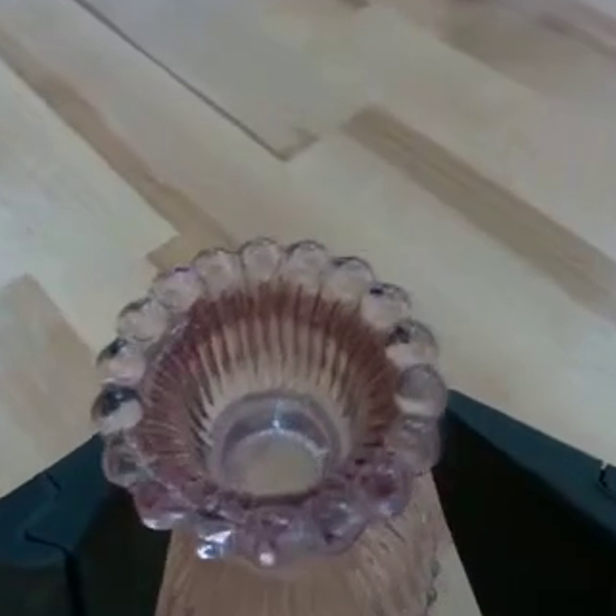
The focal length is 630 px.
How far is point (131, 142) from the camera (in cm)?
21.8
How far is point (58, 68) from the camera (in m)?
0.245
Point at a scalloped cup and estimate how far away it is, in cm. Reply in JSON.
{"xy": [267, 409], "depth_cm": 10.0}
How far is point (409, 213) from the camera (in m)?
0.192
